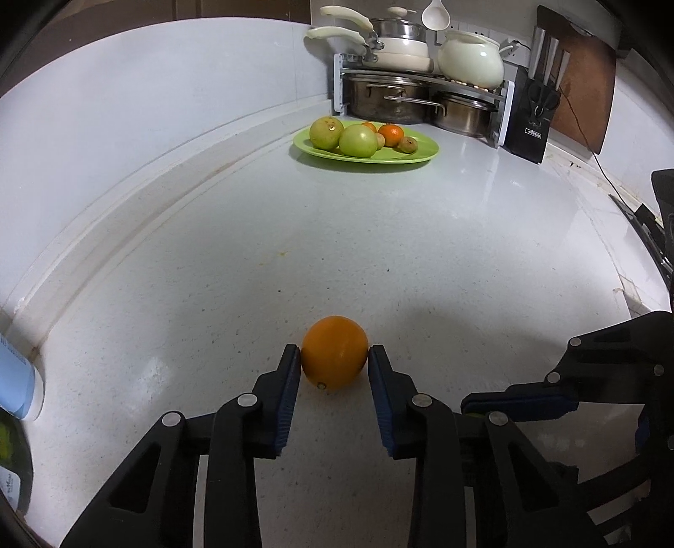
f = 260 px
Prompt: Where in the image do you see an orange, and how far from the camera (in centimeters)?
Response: (333, 352), 11 cm

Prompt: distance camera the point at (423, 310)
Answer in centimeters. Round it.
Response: 16 cm.

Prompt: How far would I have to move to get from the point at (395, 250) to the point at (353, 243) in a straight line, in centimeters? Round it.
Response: 3 cm.

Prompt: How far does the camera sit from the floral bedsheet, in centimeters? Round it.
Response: Not found.

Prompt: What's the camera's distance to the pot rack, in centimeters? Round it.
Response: 38 cm.

